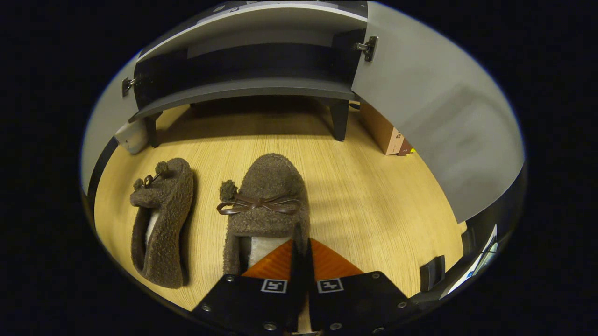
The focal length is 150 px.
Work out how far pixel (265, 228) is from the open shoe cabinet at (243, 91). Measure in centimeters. roughly 22.8 cm
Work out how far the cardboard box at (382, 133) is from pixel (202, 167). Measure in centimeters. roughly 39.8 cm
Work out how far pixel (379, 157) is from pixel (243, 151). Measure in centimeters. roughly 29.1 cm
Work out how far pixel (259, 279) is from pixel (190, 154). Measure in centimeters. roughly 30.6 cm
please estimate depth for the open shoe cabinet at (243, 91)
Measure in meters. I'd estimate 0.198 m.
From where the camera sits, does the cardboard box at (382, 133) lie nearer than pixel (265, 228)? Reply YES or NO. NO
